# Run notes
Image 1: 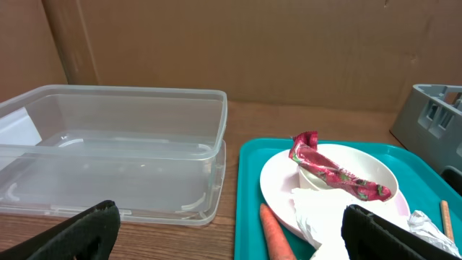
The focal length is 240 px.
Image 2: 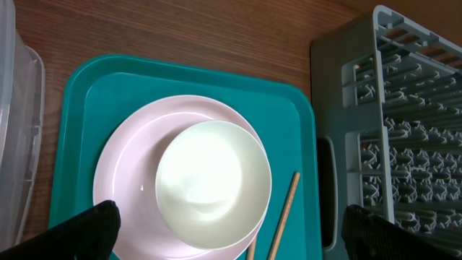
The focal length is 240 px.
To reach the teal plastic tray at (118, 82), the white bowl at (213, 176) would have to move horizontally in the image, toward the left.
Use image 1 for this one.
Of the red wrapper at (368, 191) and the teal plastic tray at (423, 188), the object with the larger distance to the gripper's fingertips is the teal plastic tray.
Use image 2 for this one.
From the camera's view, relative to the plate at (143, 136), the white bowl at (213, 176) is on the right.
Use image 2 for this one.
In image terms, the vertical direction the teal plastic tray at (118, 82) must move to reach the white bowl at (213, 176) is down.
